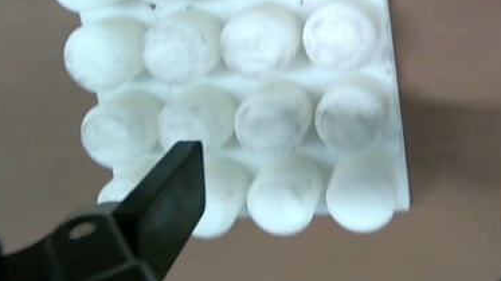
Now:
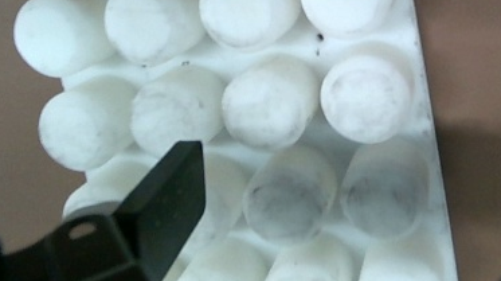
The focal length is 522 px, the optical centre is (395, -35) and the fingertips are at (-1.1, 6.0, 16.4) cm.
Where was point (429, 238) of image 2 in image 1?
[386, 156]
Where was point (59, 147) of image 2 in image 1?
[81, 70]
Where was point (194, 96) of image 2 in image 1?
[197, 31]
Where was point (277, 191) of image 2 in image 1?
[263, 112]
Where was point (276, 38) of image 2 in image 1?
out of view
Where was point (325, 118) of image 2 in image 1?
[306, 54]
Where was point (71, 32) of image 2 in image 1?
out of view
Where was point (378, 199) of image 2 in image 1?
[346, 121]
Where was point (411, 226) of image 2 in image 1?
[372, 144]
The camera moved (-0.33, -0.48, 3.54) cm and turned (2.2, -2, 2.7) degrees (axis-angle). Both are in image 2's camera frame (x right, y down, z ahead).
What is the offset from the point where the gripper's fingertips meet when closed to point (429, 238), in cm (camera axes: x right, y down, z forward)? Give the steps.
In image 1: (386, 156)
Lens distortion: small
With the camera's turn undone = (386, 156) rotated by (-2.2, 2, -2.7) degrees = (414, 179)
Parallax in y = 179 - 238 = -59 px
Pixels from centre = 179 - (-35) = 214 px
Depth = (focal length * move down - pixels from centre * move ahead) / parallax = (522 * (-0.48) - 214 * 3.54) / (-59) = (-250.56 - 757.56) / (-59) = -1008.12 / (-59) = 17.1 cm
Right of the camera = (x - centre x) * depth / focal length = (429 - 395) * 17.1 / 522 = 1.1 cm
Down from the camera = (y - centre y) * depth / focal length = (238 - (-35)) * 17.1 / 522 = 8.9 cm
Offset = (right, down, depth) - fingertips = (1.1, 8.9, 17.1) - (-1.1, 6.0, 16.4) = (2.2, 2.9, 0.7) cm
Between the fingers? no
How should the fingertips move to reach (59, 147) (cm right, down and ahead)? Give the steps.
In image 1: (81, 70)
Lens distortion: small
With the camera's turn undone = (81, 70) rotated by (-2.2, 2, -2.7) degrees = (108, 103)
Parallax in x = 108 - 59 = 49 px
Pixels from centre = 108 - 395 = -287 px
Depth = (focal length * move right - pixels from centre * move ahead) / parallax = (522 * (-0.33) - (-287) * 3.54) / 49 = (-172.26 - (-1015.98)) / 49 = 843.72 / 49 = 17.2 cm
Right of the camera ~ -11.2 cm
Down from the camera ~ 6.1 cm
Offset = (right, down, depth) - fingertips = (-11.2, 6.1, 17.2) - (-1.1, 6.0, 16.4) = (-10.1, 0.1, 0.8) cm
Between the fingers? no
